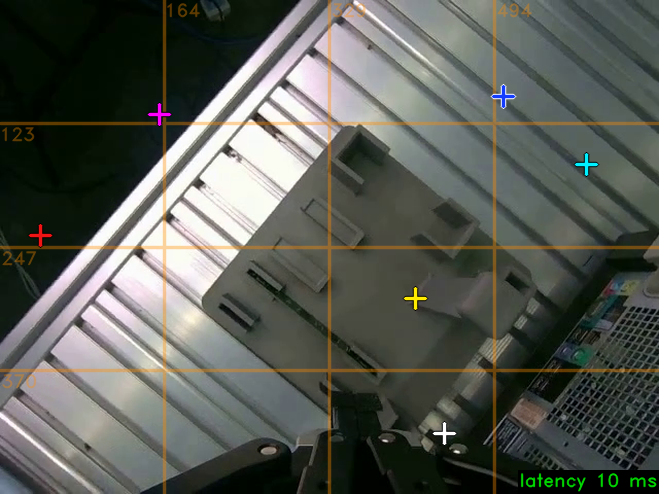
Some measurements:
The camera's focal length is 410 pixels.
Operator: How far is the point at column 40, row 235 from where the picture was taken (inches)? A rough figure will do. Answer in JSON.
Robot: {"estimate_in": 45}
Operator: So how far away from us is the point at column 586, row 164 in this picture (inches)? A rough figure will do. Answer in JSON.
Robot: {"estimate_in": 15}
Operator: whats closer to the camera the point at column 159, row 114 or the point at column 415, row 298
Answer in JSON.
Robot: {"estimate": "point at column 415, row 298"}
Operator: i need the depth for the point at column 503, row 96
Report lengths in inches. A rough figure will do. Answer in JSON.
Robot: {"estimate_in": 15}
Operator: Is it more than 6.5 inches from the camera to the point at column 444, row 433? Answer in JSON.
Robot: {"estimate": true}
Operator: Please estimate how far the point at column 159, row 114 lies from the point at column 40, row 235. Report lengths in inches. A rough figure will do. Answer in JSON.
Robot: {"estimate_in": 19}
